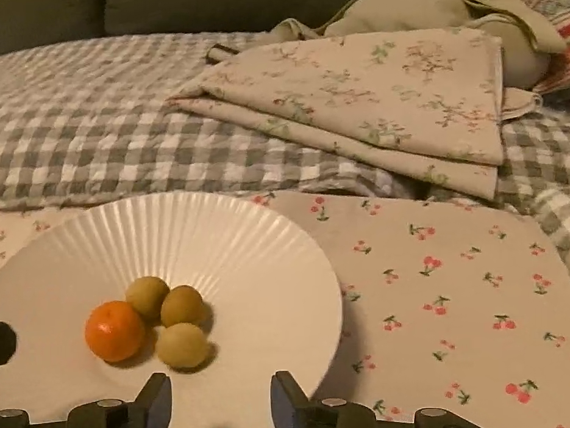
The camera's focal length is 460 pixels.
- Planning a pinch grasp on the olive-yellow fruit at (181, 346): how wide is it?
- 29 millimetres
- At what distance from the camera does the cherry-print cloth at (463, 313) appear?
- 242 millimetres
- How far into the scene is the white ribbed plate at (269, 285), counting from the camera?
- 264 millimetres
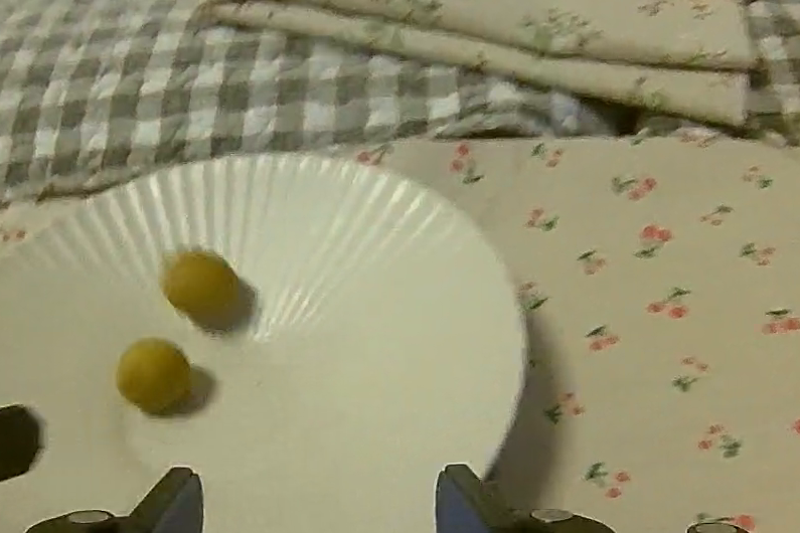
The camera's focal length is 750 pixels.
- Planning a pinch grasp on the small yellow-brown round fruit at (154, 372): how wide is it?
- 28 millimetres
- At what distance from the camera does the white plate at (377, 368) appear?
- 259 millimetres
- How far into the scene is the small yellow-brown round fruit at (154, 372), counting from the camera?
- 259 millimetres
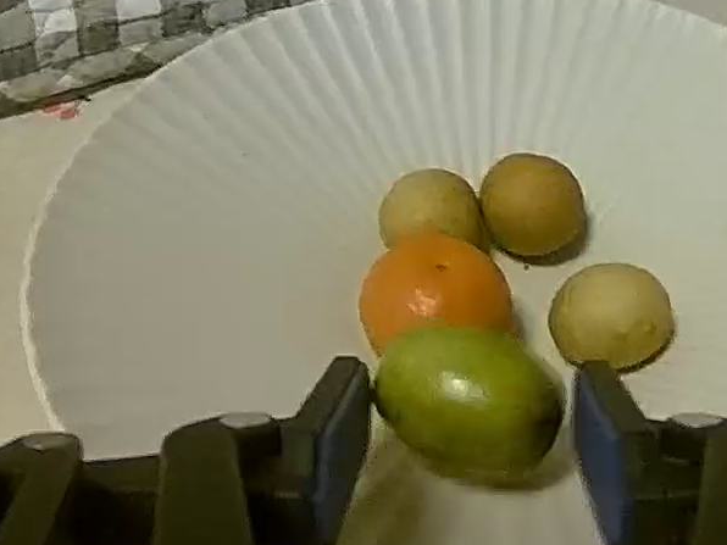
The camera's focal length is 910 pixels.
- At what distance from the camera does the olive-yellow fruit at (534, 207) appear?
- 229 millimetres
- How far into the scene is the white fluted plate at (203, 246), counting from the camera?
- 215 millimetres
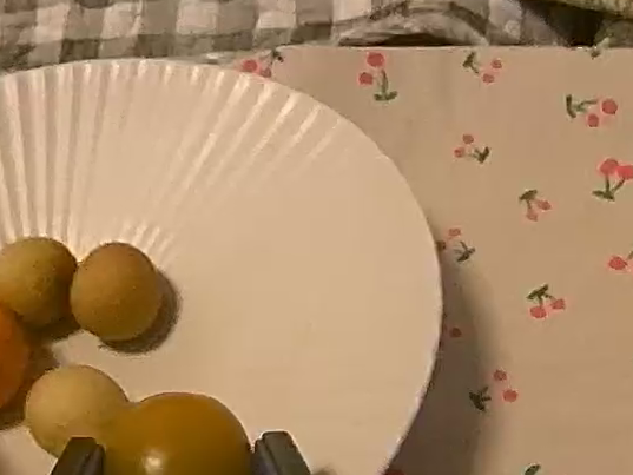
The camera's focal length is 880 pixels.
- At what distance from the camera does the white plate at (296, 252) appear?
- 237 millimetres
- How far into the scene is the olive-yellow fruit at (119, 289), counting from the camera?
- 239 millimetres
